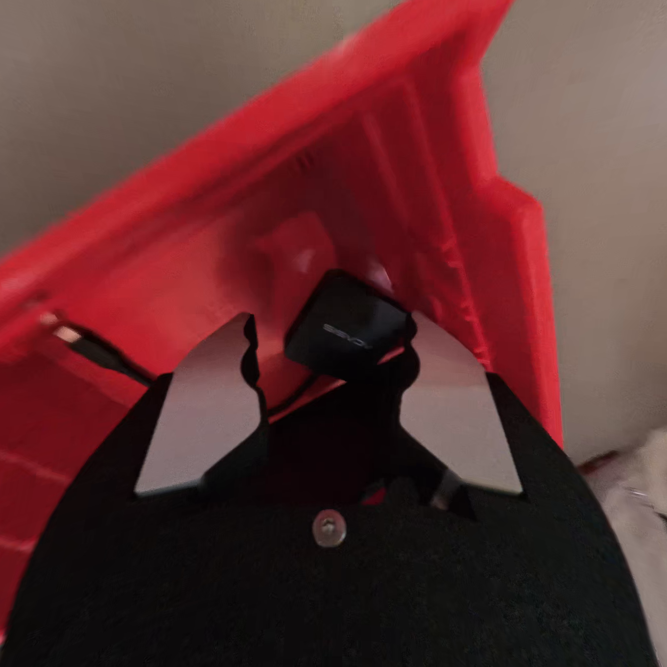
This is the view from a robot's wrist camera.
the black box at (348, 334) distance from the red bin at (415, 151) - 11 cm
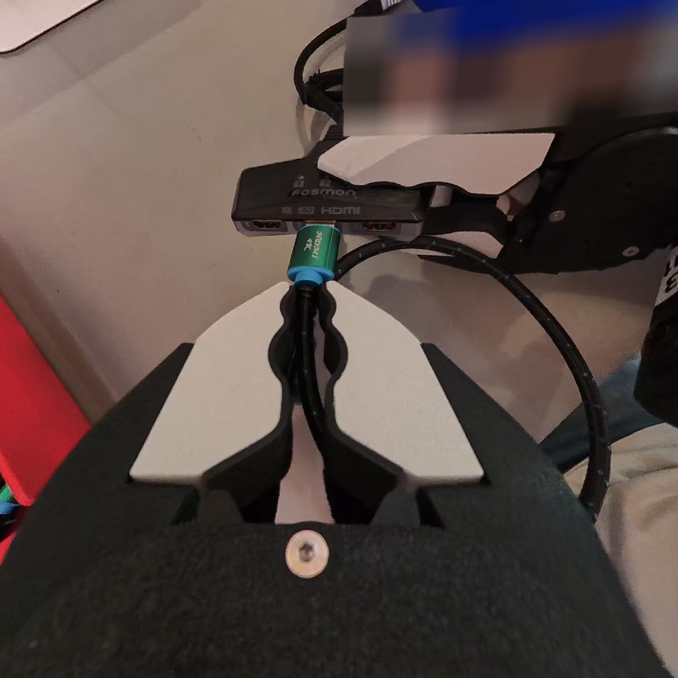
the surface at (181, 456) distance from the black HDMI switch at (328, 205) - 12 cm
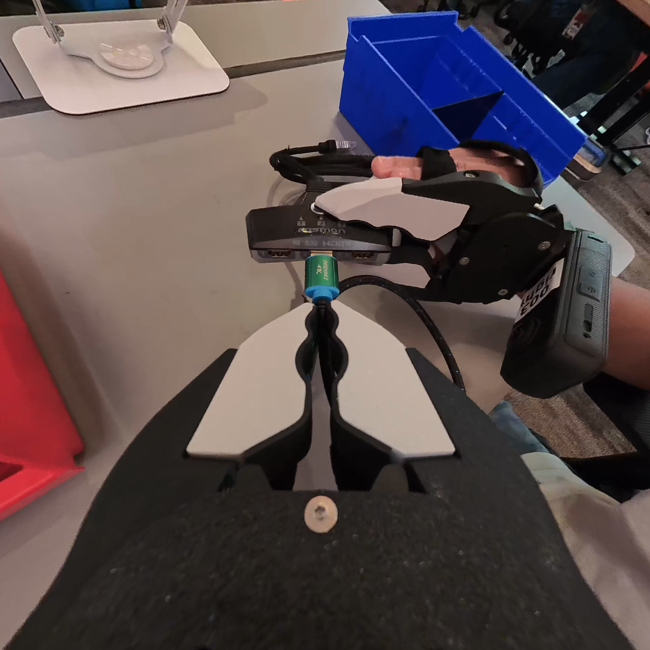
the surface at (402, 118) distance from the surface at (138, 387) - 42 cm
